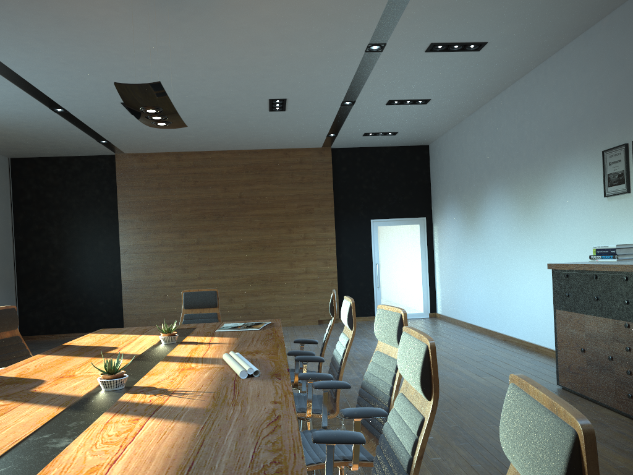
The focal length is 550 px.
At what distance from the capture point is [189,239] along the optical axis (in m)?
11.3

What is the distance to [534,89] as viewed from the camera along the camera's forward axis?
7.11 metres

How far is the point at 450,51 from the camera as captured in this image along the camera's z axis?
249 inches

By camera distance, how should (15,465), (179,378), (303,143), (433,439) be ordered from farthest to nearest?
(303,143) > (433,439) > (179,378) > (15,465)

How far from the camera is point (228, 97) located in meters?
7.70

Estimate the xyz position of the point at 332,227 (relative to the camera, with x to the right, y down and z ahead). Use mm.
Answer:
(332, -734, 11519)

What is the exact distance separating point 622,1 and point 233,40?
3.84 meters

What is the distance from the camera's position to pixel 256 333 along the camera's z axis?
4.58 m

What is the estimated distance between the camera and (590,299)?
481cm

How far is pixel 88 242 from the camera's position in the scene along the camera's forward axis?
11.2 metres

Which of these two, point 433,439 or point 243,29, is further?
point 243,29

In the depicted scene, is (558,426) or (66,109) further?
(66,109)

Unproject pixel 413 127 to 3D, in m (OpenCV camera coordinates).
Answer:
(1.77, -2.49, 10.05)

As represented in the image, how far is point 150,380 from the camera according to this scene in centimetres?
289

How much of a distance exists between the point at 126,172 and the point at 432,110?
20.4 feet

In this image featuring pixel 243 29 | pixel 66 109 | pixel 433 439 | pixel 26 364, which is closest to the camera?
pixel 26 364

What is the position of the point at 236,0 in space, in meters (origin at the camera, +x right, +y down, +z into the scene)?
(-0.71, -2.33, 4.87)

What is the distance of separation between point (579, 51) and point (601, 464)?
458 cm

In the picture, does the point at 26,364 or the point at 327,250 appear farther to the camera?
the point at 327,250

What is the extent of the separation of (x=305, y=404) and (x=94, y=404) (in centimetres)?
159

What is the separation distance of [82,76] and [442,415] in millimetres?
5596

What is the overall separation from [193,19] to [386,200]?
7.11 m

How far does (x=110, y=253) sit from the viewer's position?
11.2 meters
